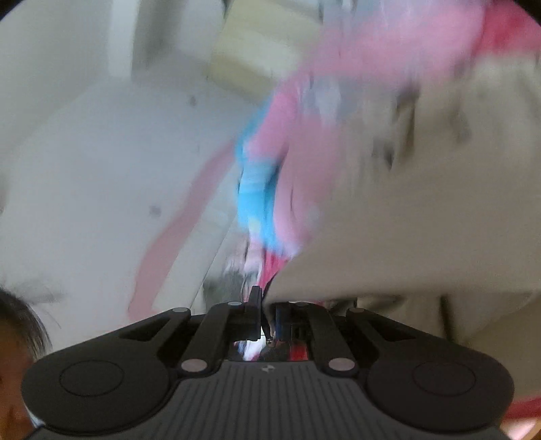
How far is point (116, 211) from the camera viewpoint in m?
1.38

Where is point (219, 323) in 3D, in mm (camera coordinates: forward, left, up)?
(81, 17, -30)

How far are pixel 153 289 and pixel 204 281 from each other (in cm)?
29.8

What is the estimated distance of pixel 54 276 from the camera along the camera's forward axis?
3.537 feet

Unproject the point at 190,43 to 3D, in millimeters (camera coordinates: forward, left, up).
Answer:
(2123, 893, 2120)

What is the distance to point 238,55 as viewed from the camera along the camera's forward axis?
185.2cm

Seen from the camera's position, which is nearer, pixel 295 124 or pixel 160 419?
pixel 160 419

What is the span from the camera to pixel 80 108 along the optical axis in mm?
1550

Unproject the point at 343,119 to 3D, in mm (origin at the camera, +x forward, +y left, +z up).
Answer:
(472, -150, 239)

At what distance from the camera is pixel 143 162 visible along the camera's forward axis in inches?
61.64

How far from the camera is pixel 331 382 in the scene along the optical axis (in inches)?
2.06

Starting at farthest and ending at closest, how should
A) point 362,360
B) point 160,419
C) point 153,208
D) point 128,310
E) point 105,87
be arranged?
point 105,87 → point 153,208 → point 128,310 → point 362,360 → point 160,419

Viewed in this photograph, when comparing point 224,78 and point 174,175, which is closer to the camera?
point 174,175

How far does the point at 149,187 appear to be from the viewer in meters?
1.51

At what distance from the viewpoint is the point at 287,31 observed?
159.3cm

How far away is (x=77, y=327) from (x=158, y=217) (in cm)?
83.6

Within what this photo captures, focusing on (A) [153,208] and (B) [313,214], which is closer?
(B) [313,214]

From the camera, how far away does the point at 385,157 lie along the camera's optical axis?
418mm

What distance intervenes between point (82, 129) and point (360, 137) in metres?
2.09

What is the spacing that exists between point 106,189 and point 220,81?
155.6 centimetres

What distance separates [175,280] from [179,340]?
1.31 meters

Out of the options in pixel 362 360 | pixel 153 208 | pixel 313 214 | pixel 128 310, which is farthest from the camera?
pixel 153 208

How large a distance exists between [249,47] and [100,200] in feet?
5.69
